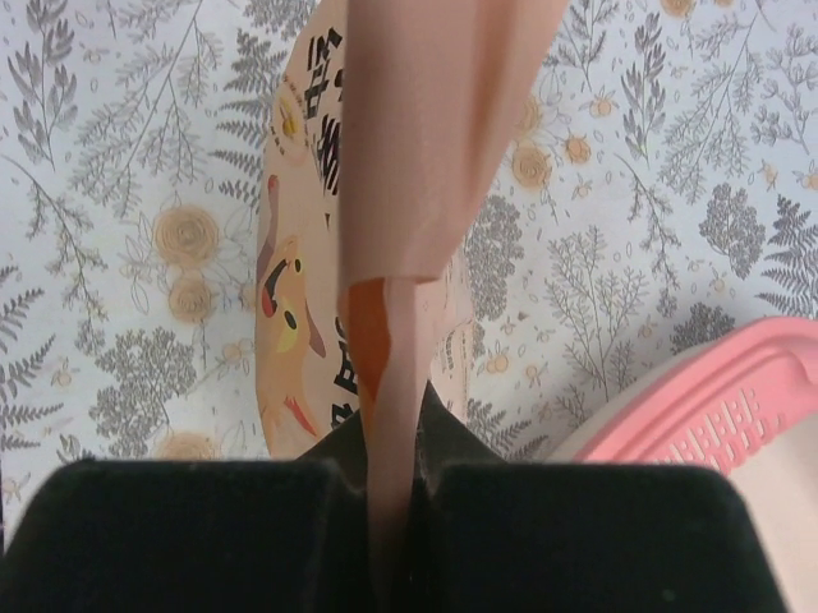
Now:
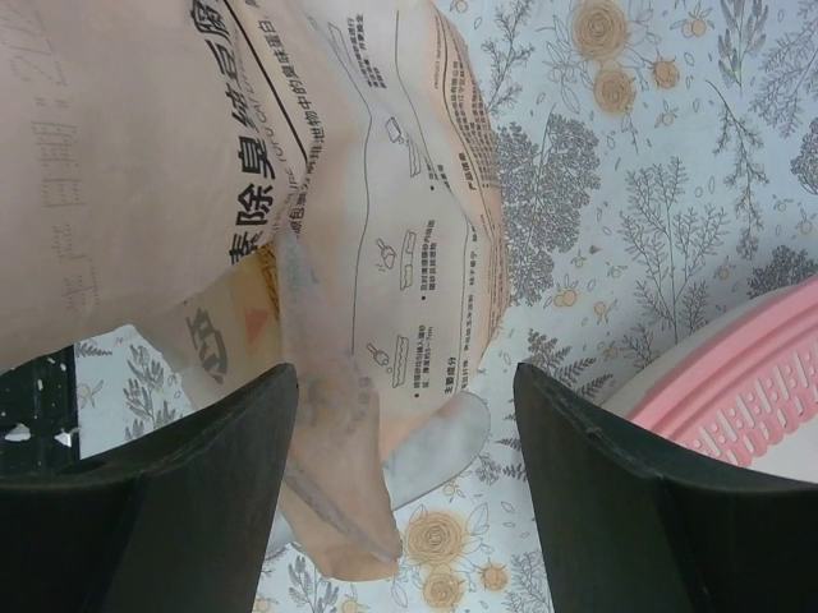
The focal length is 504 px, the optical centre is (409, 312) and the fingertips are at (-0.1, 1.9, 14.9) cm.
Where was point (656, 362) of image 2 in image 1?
[591, 418]
